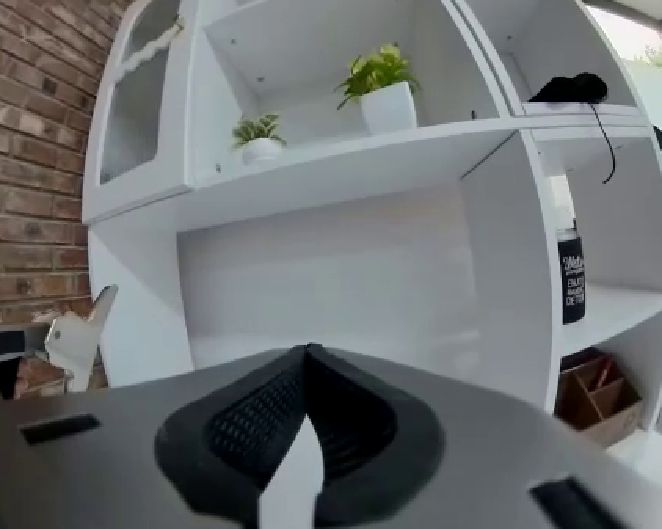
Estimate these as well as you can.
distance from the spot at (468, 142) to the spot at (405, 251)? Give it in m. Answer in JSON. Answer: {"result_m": 0.334}
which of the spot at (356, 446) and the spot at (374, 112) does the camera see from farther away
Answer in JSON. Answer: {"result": "spot at (374, 112)"}
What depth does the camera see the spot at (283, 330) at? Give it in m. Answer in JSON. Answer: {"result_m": 0.614}
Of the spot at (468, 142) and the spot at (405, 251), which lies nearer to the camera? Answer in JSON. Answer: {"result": "spot at (468, 142)"}
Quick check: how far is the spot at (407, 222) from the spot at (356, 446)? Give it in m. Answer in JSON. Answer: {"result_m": 0.521}
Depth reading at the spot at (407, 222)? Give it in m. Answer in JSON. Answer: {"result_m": 0.545}
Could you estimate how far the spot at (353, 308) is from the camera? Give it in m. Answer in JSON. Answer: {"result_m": 0.580}
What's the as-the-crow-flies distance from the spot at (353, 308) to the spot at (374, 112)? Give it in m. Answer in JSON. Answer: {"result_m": 0.441}
